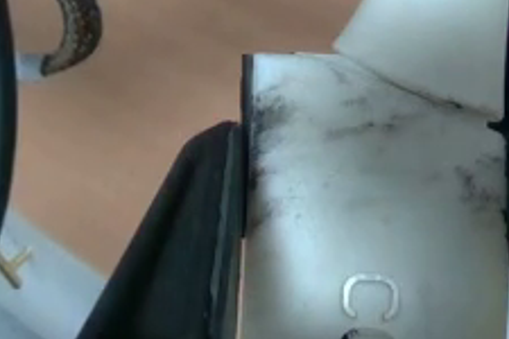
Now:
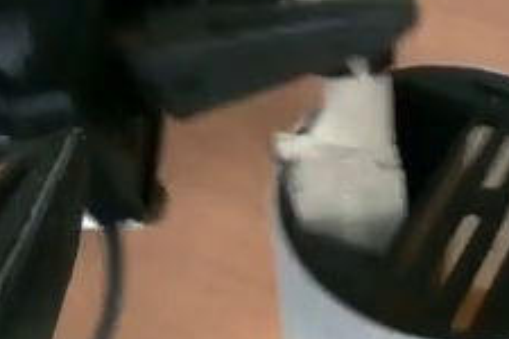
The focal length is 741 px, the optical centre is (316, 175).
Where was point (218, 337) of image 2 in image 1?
hidden
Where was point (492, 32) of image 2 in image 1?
out of view
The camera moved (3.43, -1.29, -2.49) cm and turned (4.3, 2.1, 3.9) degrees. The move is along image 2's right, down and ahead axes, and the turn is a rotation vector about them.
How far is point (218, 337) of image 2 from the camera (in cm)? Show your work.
In image 1: hidden, so can't triangulate
Depth: about 49.2 cm
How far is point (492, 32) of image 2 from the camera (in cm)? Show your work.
In image 1: out of view, so can't triangulate
Depth: about 69.8 cm
